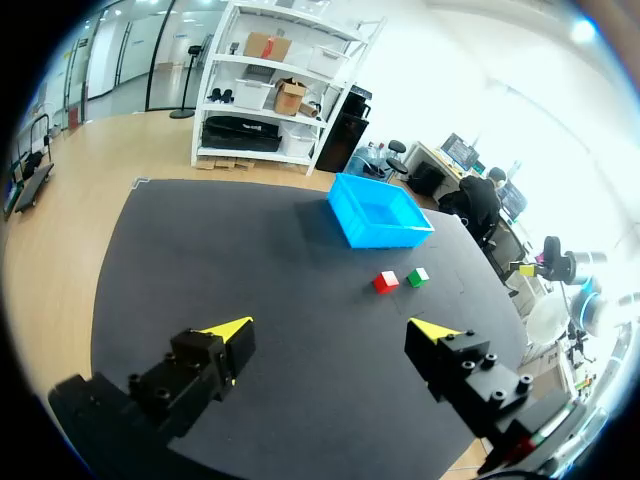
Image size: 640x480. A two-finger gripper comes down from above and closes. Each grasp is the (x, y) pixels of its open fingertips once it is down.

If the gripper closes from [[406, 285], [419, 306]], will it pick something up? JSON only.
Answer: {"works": false, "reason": "misses"}

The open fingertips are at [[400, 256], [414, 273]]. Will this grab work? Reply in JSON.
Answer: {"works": false, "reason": "finger_hits_object"}

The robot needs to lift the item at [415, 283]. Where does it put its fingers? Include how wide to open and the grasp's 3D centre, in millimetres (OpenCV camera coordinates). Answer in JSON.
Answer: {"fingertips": [[406, 272], [420, 291]], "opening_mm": 52, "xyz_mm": [179, 79, 421]}

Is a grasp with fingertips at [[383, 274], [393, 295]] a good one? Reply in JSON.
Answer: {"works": true}

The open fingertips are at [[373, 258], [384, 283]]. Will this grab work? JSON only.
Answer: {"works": false, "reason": "finger_hits_object"}

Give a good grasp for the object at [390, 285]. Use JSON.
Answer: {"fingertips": [[378, 272], [388, 299]]}

